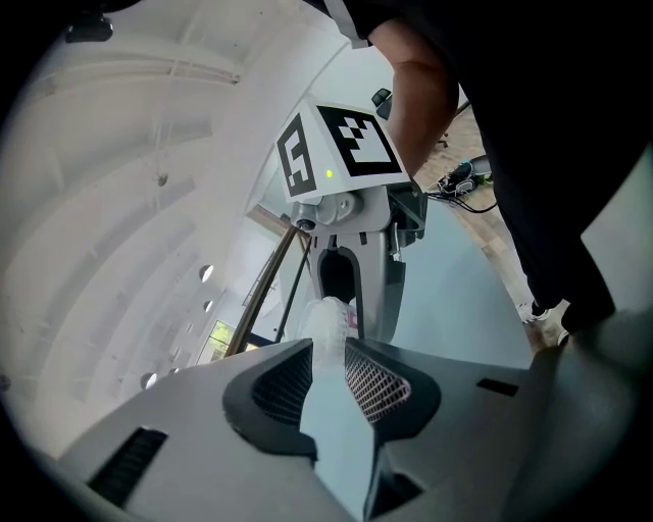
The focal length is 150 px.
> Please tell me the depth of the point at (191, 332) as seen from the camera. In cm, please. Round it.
About 433 cm.
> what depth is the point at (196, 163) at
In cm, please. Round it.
The camera is 246 cm from the point at (196, 163).
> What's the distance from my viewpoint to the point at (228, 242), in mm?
About 4297 mm from the camera.
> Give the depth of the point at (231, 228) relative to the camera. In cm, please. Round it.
Around 401 cm.
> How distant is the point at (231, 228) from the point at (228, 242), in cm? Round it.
They're about 54 cm apart.
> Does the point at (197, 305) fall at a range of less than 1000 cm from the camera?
yes
